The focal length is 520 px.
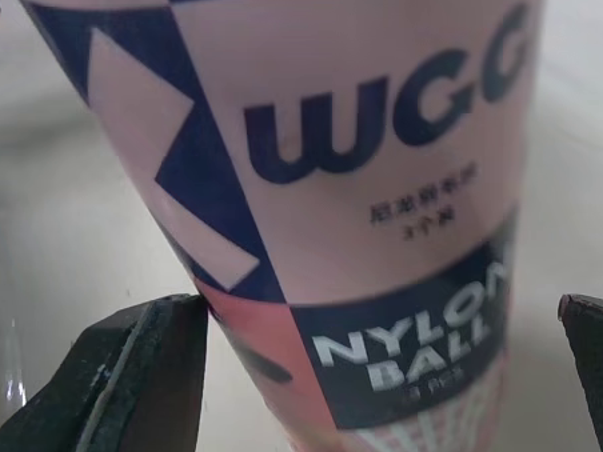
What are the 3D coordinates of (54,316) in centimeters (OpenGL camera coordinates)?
(-9.0, -3.3, -19.5)

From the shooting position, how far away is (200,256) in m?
0.07

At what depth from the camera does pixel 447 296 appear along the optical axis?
2.91 inches

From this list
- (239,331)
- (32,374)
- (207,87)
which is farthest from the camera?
(32,374)

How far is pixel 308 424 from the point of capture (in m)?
0.09

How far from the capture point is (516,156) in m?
0.08

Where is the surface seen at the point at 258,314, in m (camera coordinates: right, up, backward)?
(-0.006, -0.013, -0.076)

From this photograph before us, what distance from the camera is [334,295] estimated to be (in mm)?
69

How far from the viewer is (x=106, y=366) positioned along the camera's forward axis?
0.215 feet

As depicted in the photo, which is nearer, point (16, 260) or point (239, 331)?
point (239, 331)

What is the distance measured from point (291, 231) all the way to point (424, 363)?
33 mm

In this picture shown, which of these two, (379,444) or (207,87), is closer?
(207,87)

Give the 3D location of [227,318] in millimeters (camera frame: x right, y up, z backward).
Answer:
(-12, -14, -82)

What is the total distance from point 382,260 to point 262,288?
1.7cm

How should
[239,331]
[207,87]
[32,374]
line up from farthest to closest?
[32,374] → [239,331] → [207,87]

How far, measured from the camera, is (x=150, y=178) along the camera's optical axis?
0.07 metres

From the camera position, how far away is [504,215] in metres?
0.08

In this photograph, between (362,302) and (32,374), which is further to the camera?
(32,374)

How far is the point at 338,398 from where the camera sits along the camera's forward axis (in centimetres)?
8.3

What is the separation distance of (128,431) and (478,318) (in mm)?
54

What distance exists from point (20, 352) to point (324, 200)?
168mm
